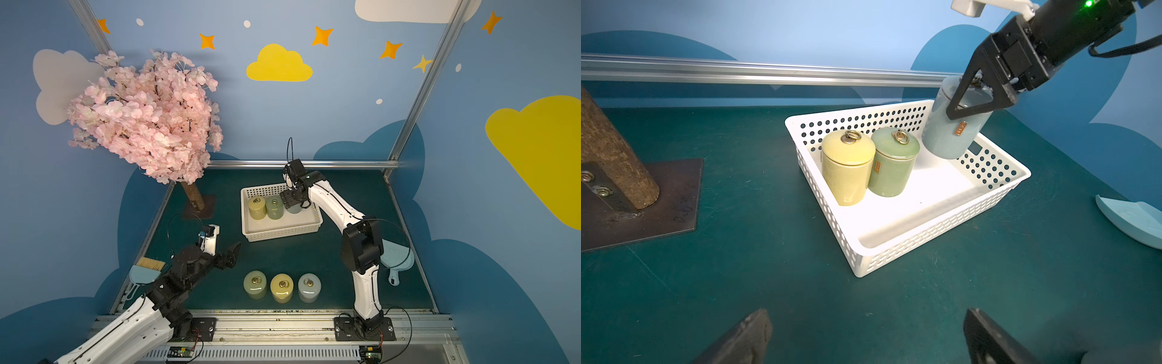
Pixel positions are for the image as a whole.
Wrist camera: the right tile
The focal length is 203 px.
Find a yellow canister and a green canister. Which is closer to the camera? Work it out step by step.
Yellow canister: pixel (848, 166), depth ~ 27.2 cm
Green canister: pixel (890, 166), depth ~ 30.5 cm
Depths: 27.2 < 30.5
Answer: yellow canister
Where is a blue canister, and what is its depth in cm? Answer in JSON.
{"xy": [948, 135], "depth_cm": 29.4}
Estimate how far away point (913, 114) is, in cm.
45.0
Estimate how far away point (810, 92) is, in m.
0.500
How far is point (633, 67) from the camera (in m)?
0.338
